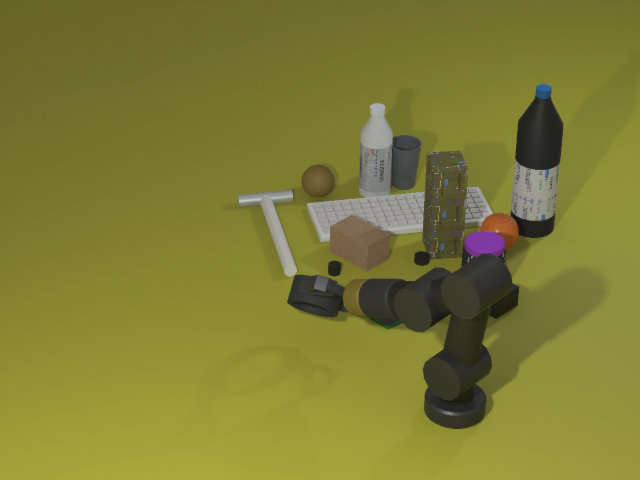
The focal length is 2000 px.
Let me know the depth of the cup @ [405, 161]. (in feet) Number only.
13.2
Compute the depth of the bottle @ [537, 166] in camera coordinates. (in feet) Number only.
12.6
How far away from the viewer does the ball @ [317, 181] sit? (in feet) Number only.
13.1
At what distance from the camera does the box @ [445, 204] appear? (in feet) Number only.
12.5
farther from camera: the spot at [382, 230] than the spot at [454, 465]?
yes
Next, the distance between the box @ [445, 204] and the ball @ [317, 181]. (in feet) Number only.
1.1
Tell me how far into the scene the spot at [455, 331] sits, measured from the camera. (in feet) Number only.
10.9
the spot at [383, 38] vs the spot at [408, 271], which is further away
spot at [383, 38]
